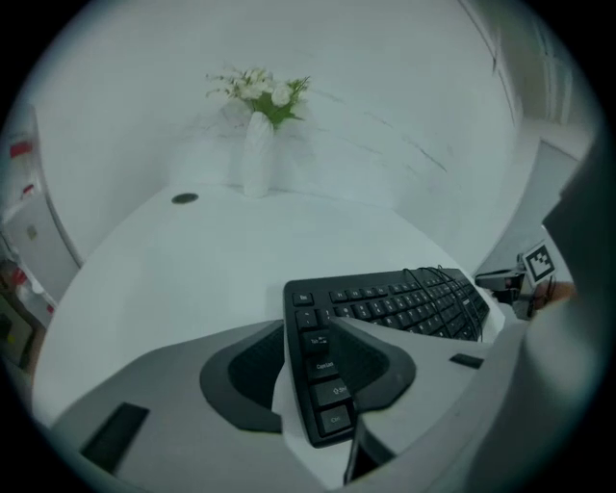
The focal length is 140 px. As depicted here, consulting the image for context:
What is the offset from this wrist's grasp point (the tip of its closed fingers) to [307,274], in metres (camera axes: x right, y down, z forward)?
(-0.010, -0.012, 0.110)

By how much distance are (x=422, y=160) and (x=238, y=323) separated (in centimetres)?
86.1

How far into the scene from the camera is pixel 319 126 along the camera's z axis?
37.0 centimetres

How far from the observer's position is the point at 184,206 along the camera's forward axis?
0.966 feet

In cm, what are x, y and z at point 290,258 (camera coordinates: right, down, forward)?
(-3.1, 1.8, 24.1)

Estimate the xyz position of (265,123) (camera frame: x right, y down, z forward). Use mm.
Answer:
(-103, -292, 273)

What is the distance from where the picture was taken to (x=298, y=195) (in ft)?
1.55

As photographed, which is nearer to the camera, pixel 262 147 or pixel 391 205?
pixel 262 147

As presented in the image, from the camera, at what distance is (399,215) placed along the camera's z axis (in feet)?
2.28

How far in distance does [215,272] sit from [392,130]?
68.8 centimetres

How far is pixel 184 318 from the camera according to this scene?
12.0 cm

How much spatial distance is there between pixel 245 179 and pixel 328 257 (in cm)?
31.6

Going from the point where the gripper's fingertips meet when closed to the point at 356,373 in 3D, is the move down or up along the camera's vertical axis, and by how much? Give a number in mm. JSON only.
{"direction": "down", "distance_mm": 27}

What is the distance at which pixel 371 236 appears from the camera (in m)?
0.37

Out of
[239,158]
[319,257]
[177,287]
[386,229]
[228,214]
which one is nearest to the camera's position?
[177,287]

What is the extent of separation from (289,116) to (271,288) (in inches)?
15.49

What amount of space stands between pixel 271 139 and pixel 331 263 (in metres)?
0.34

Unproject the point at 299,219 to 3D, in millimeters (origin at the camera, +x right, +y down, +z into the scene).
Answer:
(-23, -72, 356)

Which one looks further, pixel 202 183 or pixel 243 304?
pixel 202 183

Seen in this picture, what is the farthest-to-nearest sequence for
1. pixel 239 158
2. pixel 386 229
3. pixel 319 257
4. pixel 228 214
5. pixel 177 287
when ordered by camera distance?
pixel 386 229 → pixel 239 158 → pixel 228 214 → pixel 319 257 → pixel 177 287

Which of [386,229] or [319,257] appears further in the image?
[386,229]

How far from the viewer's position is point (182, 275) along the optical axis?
0.522ft

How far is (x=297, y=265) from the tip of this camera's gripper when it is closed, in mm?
127

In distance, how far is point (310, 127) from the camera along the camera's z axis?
0.37 meters

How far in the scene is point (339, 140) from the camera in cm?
40.9

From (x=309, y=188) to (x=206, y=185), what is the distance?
346 mm

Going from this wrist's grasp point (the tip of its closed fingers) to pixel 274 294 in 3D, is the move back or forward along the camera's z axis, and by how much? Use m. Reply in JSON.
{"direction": "forward", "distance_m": 0.069}
